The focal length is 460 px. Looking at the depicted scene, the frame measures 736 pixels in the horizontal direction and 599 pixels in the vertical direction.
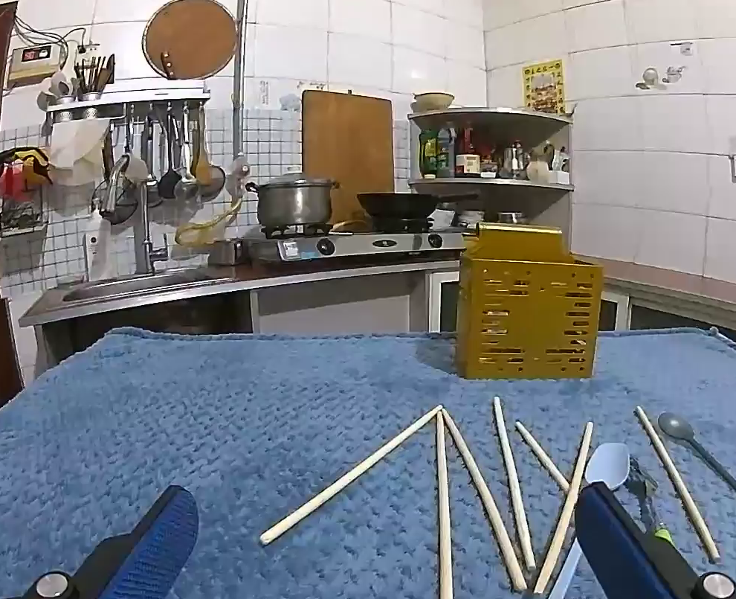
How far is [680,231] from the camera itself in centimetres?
150.8

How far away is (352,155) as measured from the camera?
6.208 feet

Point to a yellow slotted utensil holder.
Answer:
[525, 312]

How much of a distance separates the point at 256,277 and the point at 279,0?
4.196ft

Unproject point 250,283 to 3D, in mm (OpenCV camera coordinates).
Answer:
(-301, -46, 1162)

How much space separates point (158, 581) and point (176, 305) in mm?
1180

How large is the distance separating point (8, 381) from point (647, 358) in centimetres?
185.4

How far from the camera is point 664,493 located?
25.2 cm

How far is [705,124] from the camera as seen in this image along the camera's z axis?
1.331 meters

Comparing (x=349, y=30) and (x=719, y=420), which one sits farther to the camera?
(x=349, y=30)

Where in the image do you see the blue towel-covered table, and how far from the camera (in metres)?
[236, 423], 0.376 metres

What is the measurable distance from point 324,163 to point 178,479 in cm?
168.8

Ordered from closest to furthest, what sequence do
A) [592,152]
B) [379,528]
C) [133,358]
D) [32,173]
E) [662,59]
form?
[379,528]
[133,358]
[32,173]
[662,59]
[592,152]

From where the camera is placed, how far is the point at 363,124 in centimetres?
189.6

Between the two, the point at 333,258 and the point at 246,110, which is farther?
the point at 246,110

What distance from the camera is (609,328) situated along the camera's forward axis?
126.4cm

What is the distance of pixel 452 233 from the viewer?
1.623 meters

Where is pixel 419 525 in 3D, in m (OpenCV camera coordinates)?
(0.030, 0.131, 0.244)

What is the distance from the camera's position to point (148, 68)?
1.405 m
